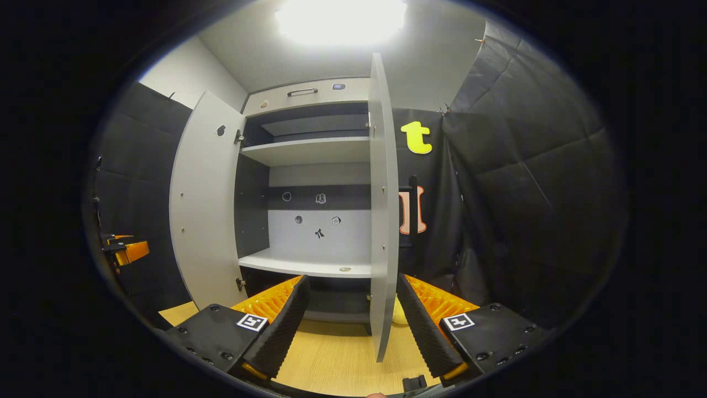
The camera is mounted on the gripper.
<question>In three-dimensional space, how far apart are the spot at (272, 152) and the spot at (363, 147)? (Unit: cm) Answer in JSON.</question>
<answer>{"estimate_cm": 33.3}</answer>
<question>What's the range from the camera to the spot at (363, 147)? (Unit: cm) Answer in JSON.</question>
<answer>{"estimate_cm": 56.6}</answer>
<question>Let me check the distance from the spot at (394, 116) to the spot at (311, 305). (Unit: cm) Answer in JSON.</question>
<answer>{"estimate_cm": 139.1}</answer>
